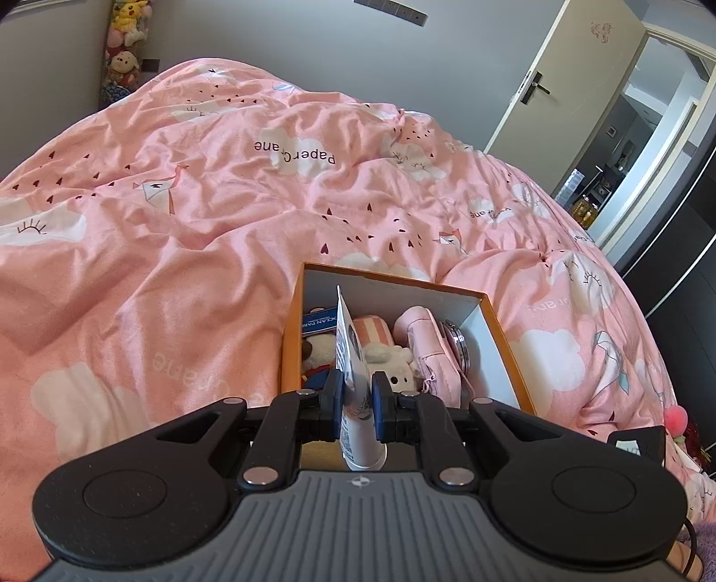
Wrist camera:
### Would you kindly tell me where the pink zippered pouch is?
The pink pouch is in the open box, next to a white plush toy.

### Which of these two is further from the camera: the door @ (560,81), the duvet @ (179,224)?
the door

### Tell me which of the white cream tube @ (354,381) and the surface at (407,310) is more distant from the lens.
the surface at (407,310)

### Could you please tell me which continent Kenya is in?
Africa

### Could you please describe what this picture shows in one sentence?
A black two-fingered gripper holds a white tube in front of an open box of soft toys and other small items, on a bed with pink printed bedding.

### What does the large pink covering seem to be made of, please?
Soft fabric

